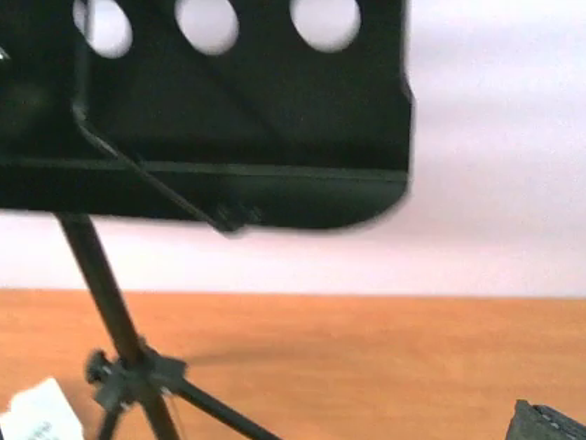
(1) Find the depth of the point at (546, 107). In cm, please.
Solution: 60.2 cm
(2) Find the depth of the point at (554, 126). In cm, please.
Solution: 61.3 cm
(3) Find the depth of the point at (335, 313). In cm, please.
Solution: 76.6 cm
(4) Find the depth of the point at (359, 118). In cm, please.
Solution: 20.7 cm
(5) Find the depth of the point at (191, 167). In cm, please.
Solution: 22.7 cm
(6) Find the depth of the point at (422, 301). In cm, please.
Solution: 76.3 cm
